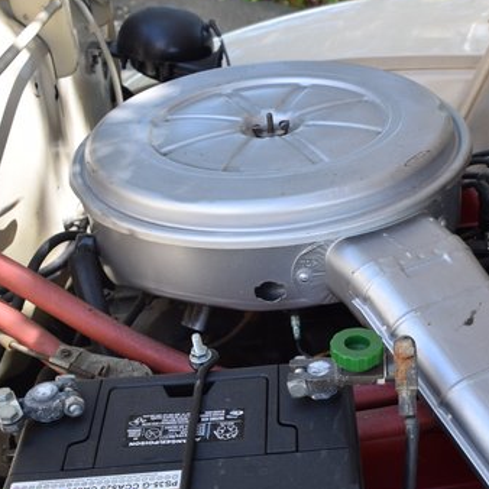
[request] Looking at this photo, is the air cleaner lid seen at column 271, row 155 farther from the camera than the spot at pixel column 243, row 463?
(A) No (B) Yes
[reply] B
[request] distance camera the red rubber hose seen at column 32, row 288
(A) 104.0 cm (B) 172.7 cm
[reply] A
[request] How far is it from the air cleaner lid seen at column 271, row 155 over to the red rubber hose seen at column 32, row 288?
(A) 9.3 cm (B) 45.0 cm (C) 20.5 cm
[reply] C
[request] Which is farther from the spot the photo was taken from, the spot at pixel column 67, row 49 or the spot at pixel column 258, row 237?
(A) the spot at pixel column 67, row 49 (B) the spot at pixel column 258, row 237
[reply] A
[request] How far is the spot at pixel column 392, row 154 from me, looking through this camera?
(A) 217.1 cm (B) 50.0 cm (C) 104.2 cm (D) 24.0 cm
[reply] C
